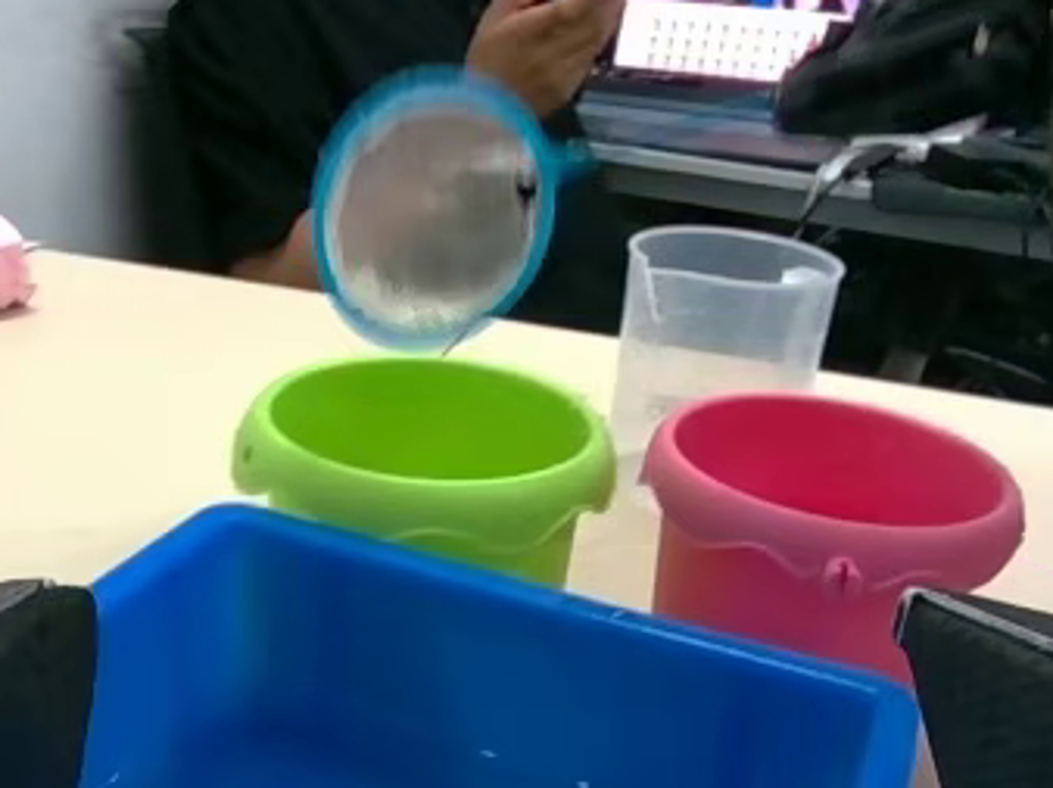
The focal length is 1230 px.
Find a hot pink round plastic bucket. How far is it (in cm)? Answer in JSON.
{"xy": [811, 471], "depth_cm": 41.3}
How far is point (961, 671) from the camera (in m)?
0.092
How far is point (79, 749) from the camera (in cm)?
9.8
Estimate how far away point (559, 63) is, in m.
0.923
